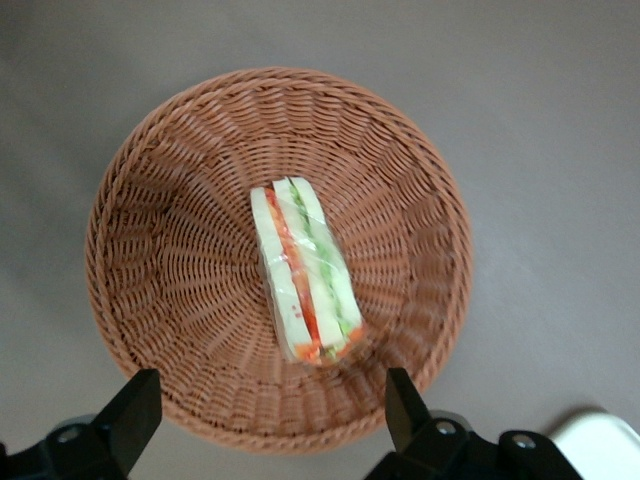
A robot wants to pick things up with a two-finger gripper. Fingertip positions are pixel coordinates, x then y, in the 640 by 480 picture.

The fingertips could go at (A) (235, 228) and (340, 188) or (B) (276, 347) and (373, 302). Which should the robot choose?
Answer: B

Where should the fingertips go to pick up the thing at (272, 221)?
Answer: [[245, 296], [379, 272]]

